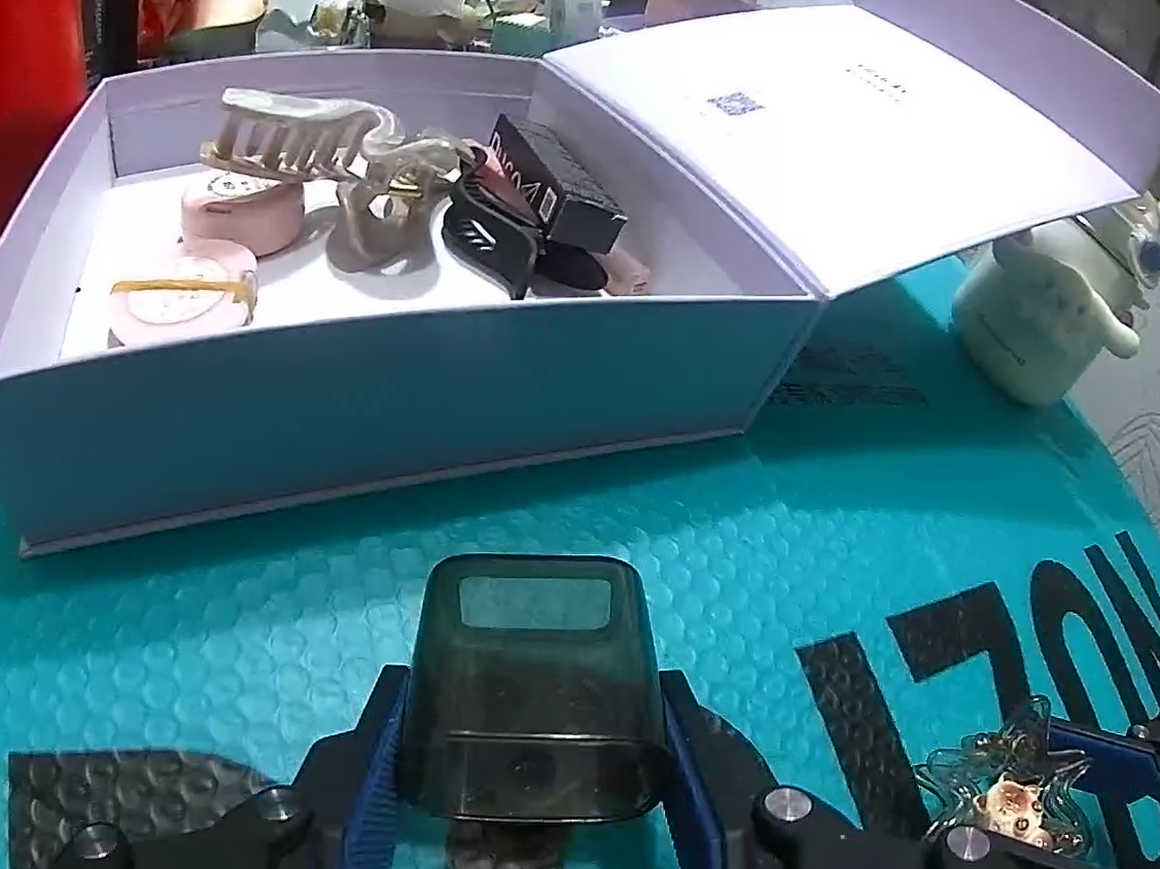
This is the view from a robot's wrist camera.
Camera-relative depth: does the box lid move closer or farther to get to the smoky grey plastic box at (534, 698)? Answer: Closer.
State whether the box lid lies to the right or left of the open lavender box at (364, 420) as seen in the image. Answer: Right.
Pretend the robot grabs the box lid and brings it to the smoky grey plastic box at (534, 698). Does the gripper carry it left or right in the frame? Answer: Left.
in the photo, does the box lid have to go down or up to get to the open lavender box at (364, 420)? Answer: Down.
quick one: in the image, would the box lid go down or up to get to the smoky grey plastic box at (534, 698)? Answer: Down.
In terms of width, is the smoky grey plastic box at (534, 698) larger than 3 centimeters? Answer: Yes.
